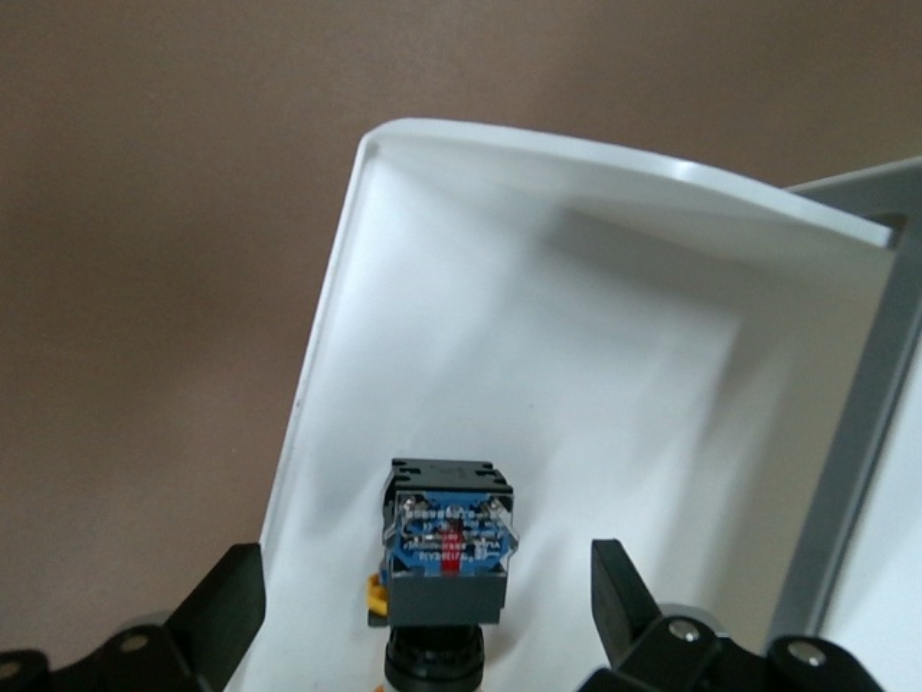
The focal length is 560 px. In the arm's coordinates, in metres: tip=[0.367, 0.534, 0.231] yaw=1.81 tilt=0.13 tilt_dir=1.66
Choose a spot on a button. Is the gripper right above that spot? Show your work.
Button: at (448, 554)
Going straight down, the gripper lands at: (427, 551)
Error right in the picture ≈ 0.005 m
Error up in the picture ≈ 0.003 m
Picture right, in the arm's axes = (cos(yaw), sin(yaw)) = (cos(1.81), sin(1.81)) = (-0.237, 0.972)
Picture up, in the arm's axes = (-sin(yaw), cos(yaw)) = (-0.972, -0.237)
Move = error right × picture right + error up × picture up = 0.005 × (-0.237, 0.972) + 0.003 × (-0.972, -0.237) = (-0.004, 0.004) m
Target = tip + move = (0.367, 0.534) + (-0.004, 0.004) = (0.363, 0.538) m
Length of the move = √((-0.004)² + 0.004²) = 0.006 m
Lined up (within 0.02 m)? 0.006 < 0.02, so yes
